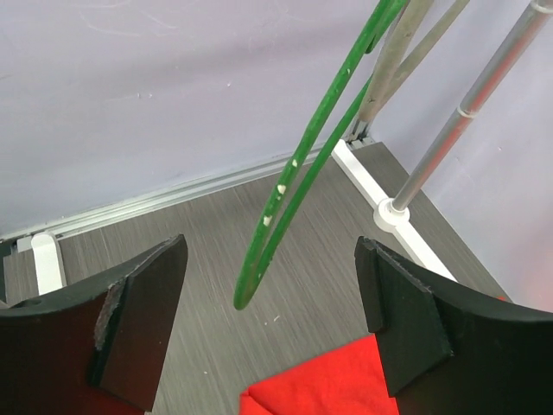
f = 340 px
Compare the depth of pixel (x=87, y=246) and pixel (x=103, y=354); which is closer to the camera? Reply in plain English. Pixel (x=103, y=354) is closer.
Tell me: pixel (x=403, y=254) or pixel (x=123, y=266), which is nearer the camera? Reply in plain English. Pixel (x=123, y=266) is the nearer one.
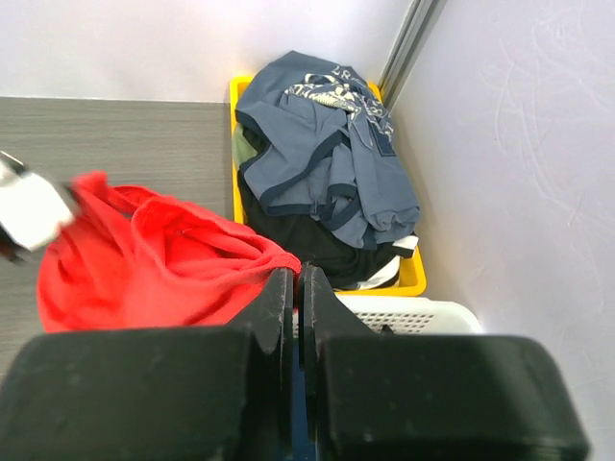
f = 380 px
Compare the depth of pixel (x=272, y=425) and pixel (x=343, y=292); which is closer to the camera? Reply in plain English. Pixel (x=272, y=425) is closer.
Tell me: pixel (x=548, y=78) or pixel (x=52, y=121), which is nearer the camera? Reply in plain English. Pixel (x=548, y=78) is the nearer one.
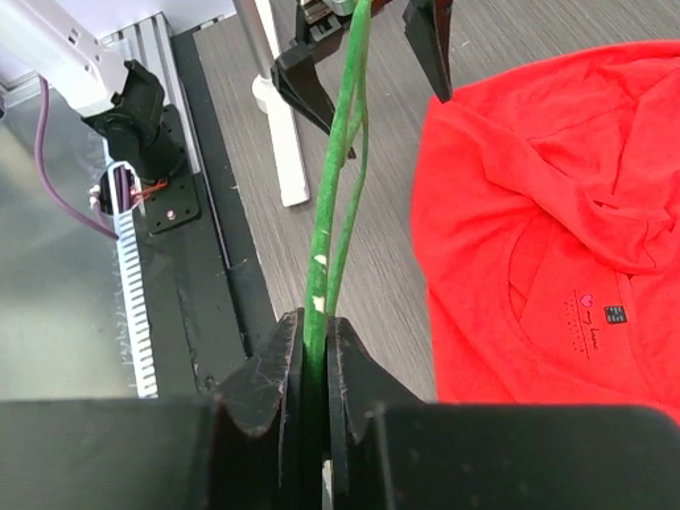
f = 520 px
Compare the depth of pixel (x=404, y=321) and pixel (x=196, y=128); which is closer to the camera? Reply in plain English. Pixel (x=404, y=321) is closer.
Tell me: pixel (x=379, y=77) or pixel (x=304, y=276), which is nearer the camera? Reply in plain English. Pixel (x=304, y=276) is the nearer one.
